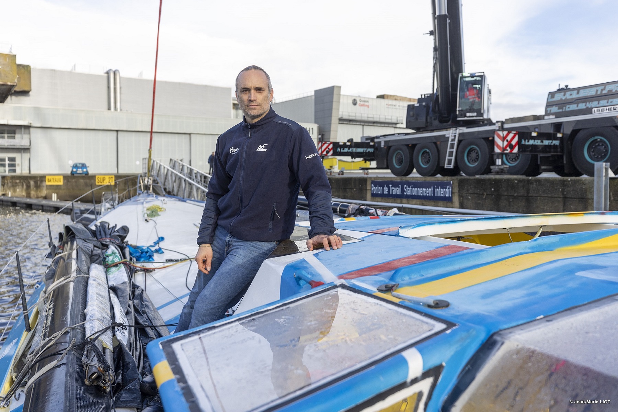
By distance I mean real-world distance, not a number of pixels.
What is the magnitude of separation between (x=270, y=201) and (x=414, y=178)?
880cm

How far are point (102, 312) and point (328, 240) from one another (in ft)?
5.96

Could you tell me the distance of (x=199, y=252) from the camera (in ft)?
7.54

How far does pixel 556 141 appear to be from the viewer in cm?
875

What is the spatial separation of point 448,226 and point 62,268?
3.48 metres

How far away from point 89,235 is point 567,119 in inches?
348

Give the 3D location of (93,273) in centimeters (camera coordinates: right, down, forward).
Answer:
(-193, 60, 385)

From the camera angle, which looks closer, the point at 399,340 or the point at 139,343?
the point at 399,340

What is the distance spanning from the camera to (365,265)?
5.76 ft

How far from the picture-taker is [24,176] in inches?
974

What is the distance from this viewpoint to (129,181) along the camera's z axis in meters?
25.4

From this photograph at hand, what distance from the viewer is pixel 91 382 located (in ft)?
6.71

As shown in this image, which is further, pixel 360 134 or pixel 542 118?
pixel 360 134

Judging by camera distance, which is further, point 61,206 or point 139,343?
point 61,206

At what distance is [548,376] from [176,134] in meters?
35.6

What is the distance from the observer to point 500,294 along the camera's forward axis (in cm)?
126

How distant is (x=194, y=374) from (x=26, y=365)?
1.87m

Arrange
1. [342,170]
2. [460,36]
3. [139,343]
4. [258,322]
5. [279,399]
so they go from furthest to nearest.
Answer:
1. [342,170]
2. [460,36]
3. [139,343]
4. [258,322]
5. [279,399]

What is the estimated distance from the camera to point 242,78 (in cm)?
212

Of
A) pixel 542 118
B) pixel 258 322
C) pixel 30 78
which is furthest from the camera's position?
pixel 30 78

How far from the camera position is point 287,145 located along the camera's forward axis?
2.15 metres

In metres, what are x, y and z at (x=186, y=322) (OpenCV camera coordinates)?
(-0.65, 0.62, 2.28)

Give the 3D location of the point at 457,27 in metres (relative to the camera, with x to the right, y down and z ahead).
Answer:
(4.17, -5.00, 12.04)
